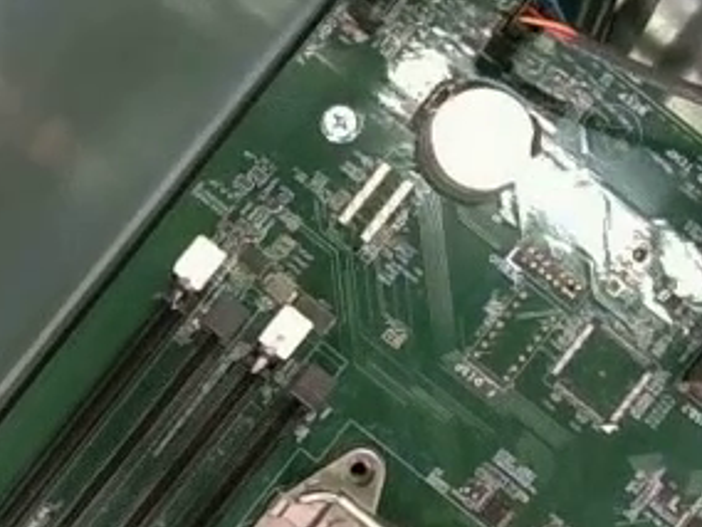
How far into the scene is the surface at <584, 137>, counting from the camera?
Approximately 20.5 cm.

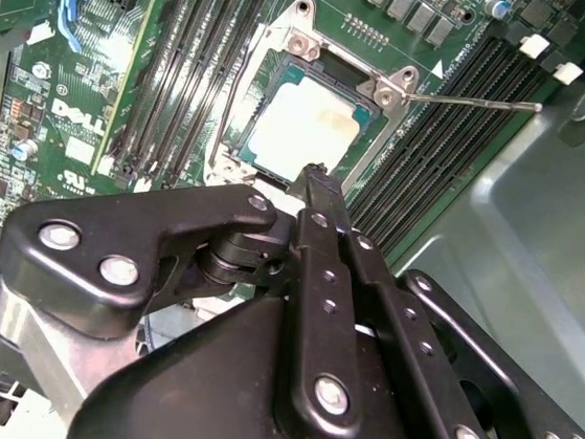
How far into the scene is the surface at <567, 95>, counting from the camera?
Approximately 19.0 cm.

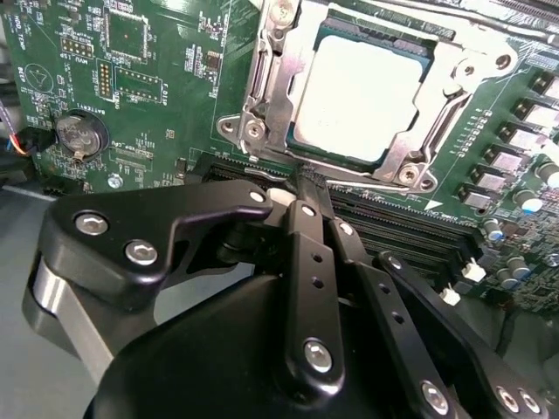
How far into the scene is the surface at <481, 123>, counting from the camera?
Approximately 13.9 cm.

